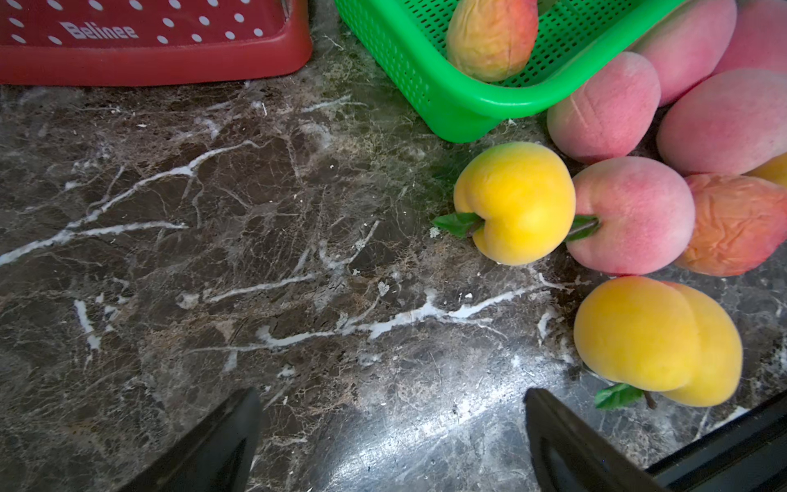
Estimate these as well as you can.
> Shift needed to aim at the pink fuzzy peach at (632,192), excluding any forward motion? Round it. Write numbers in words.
Six inches right and one inch up
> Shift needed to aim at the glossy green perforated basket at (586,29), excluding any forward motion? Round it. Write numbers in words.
Eight inches right and six inches up
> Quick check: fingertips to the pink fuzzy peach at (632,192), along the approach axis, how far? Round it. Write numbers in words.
Four inches
